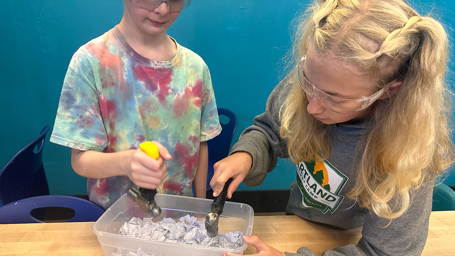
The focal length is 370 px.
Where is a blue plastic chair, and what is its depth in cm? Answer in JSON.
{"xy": [220, 142], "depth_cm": 125.3}
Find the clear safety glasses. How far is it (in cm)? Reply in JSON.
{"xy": [333, 100], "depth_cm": 64.7}
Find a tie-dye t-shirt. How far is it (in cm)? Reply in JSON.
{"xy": [136, 110], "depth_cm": 82.6}
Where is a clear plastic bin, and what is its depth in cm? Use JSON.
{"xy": [175, 212], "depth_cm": 82.0}
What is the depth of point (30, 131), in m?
1.367
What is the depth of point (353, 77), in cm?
61.0
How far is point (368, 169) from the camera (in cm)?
70.4
